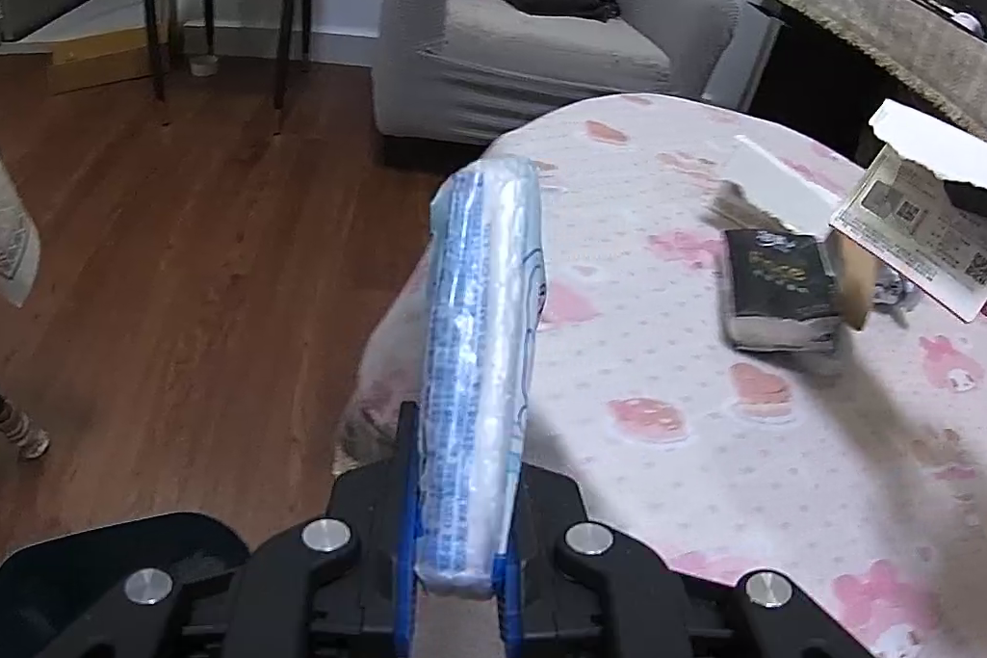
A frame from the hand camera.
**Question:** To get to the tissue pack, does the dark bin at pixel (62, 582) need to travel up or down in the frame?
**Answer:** up

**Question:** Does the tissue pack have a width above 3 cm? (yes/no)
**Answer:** no

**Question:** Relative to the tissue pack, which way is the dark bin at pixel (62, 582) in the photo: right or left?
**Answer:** left

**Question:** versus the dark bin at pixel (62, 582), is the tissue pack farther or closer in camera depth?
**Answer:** closer

